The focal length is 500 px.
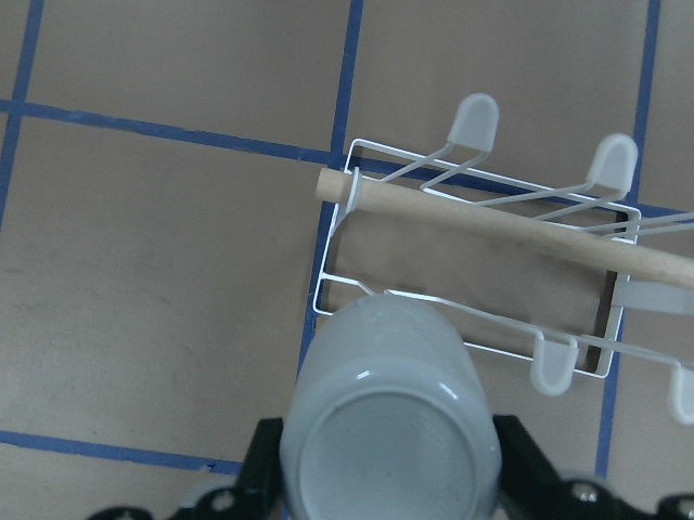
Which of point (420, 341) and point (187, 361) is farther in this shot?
point (187, 361)

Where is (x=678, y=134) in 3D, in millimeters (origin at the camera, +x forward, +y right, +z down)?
(396, 259, -99)

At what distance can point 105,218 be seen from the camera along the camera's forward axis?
36.8 centimetres

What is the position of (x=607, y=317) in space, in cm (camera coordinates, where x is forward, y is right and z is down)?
(38.7, 19.9, 4.5)

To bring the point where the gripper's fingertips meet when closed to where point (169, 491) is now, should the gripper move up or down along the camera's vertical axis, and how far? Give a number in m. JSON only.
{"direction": "down", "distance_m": 0.110}

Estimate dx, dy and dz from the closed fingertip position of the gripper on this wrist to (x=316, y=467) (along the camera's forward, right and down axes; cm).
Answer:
(-2.4, -2.1, -0.1)

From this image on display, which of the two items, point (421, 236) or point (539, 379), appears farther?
point (421, 236)

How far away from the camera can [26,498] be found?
0.359 meters

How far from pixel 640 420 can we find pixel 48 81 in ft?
1.684

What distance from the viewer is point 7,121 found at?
1.200ft

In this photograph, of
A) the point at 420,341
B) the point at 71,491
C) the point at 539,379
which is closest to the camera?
the point at 420,341

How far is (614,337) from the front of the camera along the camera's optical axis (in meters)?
0.386

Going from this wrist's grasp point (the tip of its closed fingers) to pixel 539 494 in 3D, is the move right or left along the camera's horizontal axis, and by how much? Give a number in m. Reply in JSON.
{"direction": "right", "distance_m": 0.032}

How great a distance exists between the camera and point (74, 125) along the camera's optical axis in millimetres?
368

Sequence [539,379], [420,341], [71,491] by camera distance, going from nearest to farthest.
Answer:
[420,341] < [539,379] < [71,491]

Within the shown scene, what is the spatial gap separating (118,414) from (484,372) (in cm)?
27.0

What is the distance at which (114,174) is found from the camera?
369 millimetres

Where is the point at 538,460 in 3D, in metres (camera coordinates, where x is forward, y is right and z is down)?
(0.123, 0.046, 0.049)

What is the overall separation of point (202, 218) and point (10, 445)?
21.3 centimetres

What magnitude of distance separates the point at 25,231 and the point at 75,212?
38mm

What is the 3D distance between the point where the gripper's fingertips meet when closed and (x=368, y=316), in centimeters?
4.0

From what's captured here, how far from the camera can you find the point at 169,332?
368 mm

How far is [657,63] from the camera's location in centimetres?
39.7

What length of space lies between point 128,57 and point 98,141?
0.066 m

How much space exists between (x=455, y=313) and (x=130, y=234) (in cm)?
24.8

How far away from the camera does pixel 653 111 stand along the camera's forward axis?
15.56 inches
